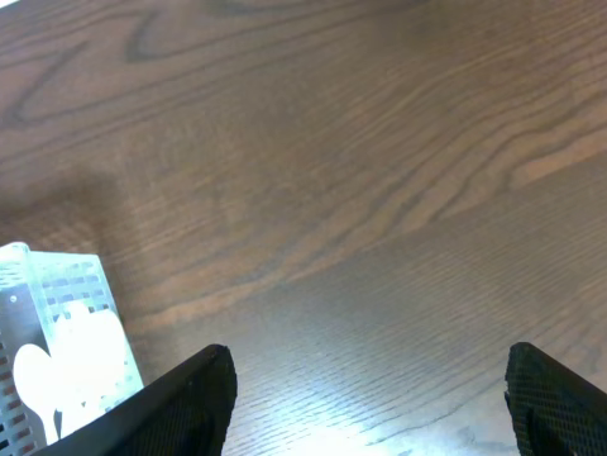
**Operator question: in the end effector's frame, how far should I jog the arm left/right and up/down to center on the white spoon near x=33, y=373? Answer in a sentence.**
You'd move 29.7 centimetres left and 20.0 centimetres down.

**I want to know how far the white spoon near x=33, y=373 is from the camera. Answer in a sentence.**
The white spoon near x=33, y=373 sits about 36.5 centimetres away.

